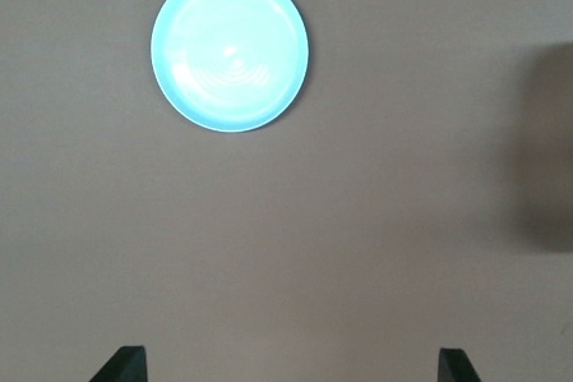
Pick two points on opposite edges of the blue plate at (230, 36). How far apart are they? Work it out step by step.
True size ~ 18.5 cm
Opposite edges: (151, 50), (308, 50)
Size in pixels = 308 - 151 = 157 px
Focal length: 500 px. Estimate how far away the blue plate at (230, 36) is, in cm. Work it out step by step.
Distance from the camera = focal length * true size / size in pixels = 500 * 18.5 / 157 = 58.9 cm
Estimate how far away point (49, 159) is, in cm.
62.0
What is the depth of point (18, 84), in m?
0.607
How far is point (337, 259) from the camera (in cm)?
63.1
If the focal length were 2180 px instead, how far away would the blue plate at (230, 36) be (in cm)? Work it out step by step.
Distance from the camera = focal length * true size / size in pixels = 2180 * 18.5 / 157 = 256.9 cm
